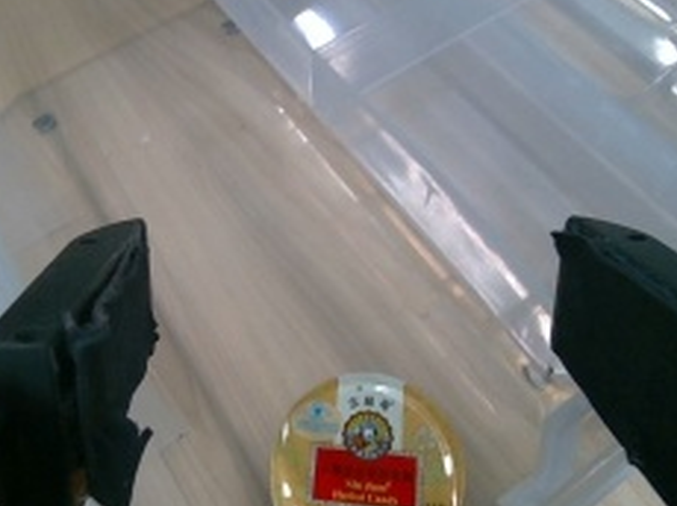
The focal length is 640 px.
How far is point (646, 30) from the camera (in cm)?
35.6
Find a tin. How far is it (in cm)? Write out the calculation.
Position in the image: (369, 466)
Edge pixels: (272, 469), (463, 469)
Apparent size = 463 - 272 = 191 px
Real size ≈ 6.8 cm
Distance = focal length × real size / apparent size = 640 × 6.8 / 191 = 22.8 cm
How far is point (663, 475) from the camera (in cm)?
7.5
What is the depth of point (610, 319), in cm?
8.4
